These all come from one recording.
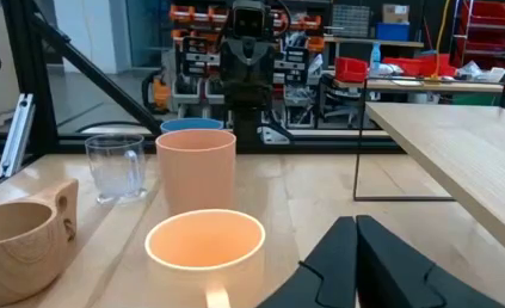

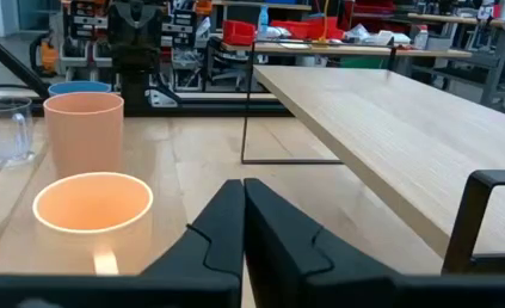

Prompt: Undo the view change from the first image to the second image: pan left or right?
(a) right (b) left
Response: b

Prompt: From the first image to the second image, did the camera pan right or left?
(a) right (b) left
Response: a

